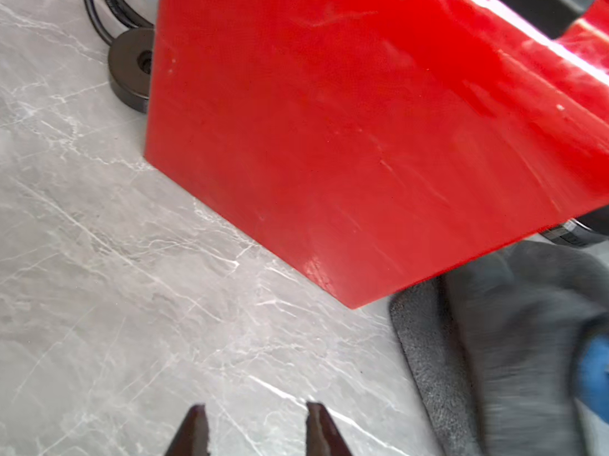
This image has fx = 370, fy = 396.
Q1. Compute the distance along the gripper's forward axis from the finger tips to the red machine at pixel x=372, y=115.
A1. 81 mm more.

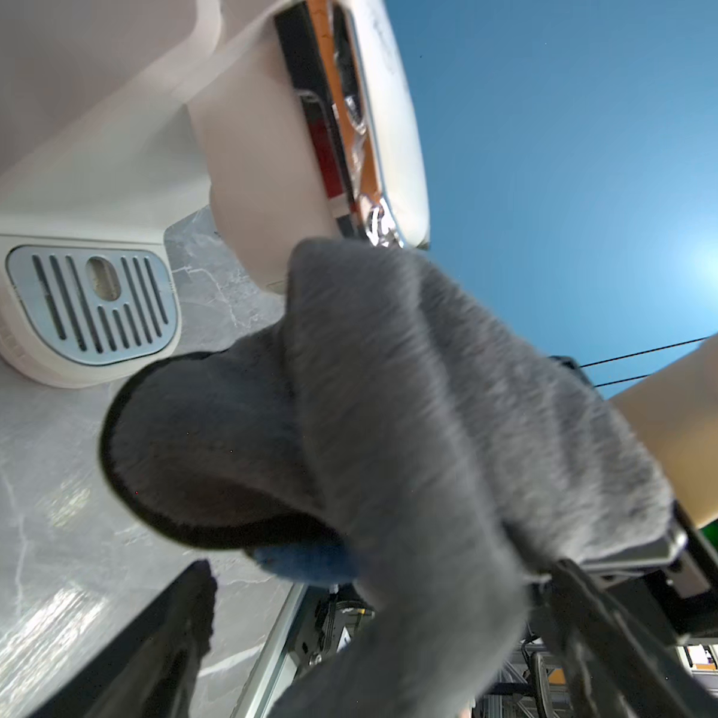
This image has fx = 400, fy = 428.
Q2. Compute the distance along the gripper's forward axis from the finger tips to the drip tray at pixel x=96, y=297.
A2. 179 mm more.

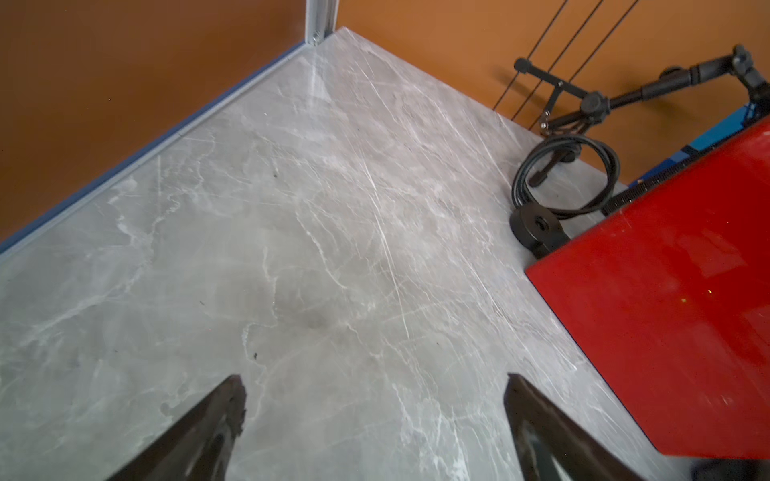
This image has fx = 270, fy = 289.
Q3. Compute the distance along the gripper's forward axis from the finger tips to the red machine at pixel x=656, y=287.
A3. 109 mm more.

